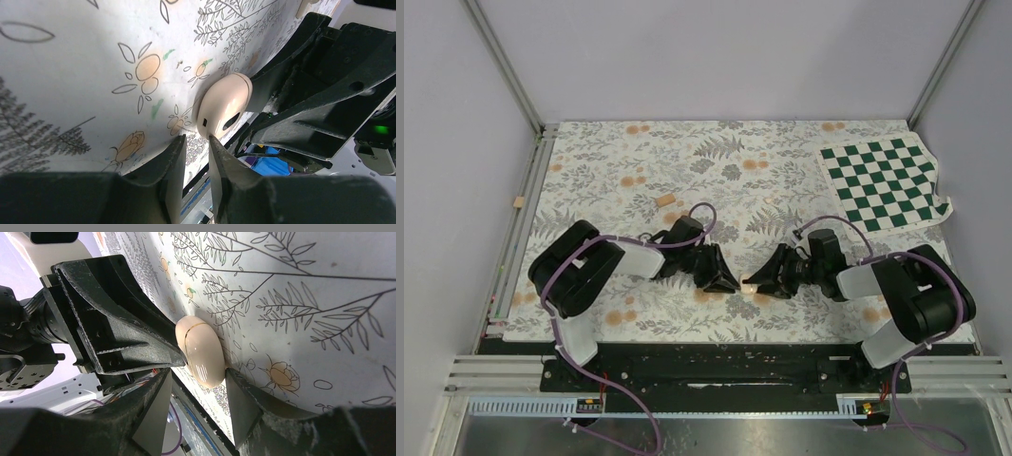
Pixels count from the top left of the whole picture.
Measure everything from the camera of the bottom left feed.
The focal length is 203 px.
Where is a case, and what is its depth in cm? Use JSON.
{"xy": [201, 353], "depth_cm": 13.7}
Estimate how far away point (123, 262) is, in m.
0.197
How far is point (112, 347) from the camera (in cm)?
17.8
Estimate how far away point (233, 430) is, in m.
0.115
